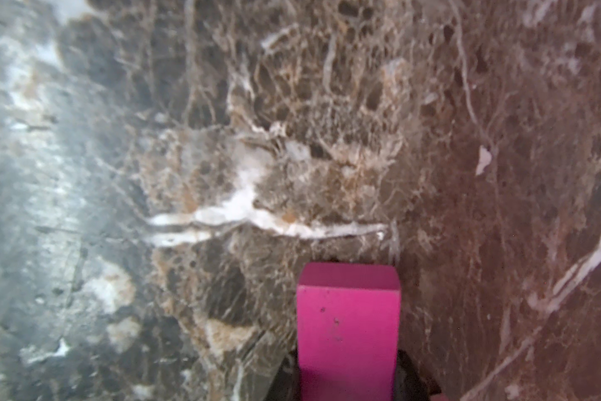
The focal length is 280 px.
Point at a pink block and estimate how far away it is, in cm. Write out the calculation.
Location: (350, 296)
Edges: (298, 355), (395, 355)
Apparent span = 395 - 298 = 97 px
Real span ~ 2.8 cm
Depth = focal length * real span / apparent span = 280 * 2.8 / 97 = 8.1 cm
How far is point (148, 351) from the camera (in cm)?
8.7
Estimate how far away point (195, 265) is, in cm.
8.5
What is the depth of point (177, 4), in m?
0.07
